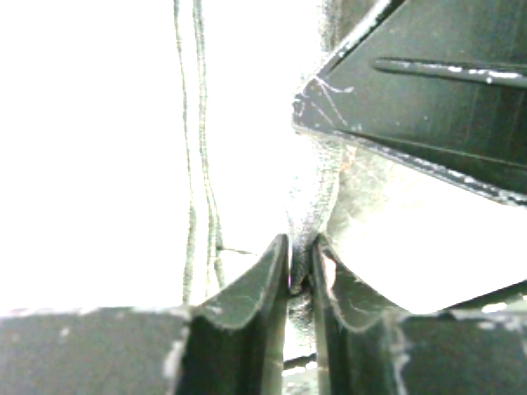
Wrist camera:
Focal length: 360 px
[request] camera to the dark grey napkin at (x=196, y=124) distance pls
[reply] approximately 17.6 centimeters
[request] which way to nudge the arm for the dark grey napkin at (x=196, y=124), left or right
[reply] left
